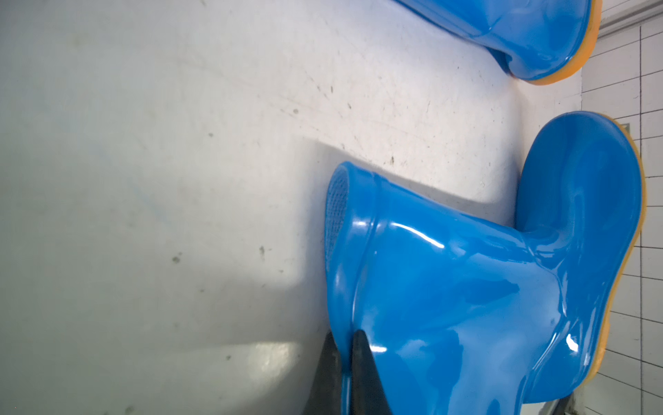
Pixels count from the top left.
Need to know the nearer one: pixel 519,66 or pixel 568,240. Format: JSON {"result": "pixel 568,240"}
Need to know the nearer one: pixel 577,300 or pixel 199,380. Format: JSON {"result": "pixel 199,380"}
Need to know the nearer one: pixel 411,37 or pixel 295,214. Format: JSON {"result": "pixel 295,214"}
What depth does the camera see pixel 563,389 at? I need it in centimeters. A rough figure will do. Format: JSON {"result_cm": 18}
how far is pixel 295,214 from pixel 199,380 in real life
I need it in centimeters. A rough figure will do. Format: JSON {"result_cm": 5}
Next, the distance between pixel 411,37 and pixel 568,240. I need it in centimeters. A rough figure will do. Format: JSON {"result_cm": 17}
